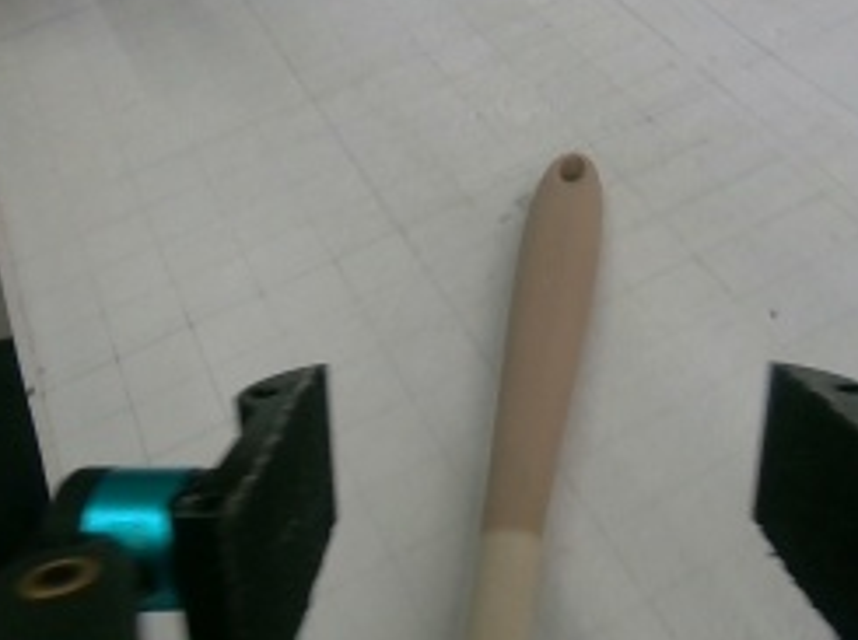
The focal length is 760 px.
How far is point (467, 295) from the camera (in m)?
0.227
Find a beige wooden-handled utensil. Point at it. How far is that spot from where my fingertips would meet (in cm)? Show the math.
Where the fingertips would meet: at (528, 435), depth ≈ 11.2 cm
Beige wooden-handled utensil: at (558, 243), depth ≈ 21.7 cm
Ahead = object depth − fingertip depth = 21.7 − 11.2 = 10.5 cm
Right of the fingertips ≈ 1.7 cm
Down from the fingertips ≈ -4.9 cm
Straight-line distance = √(ahead² + right² + down²) = √(10.5² + 1.7² + (-4.9)²) = 11.7 cm
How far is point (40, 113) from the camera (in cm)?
29.6
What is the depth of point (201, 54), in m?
0.307
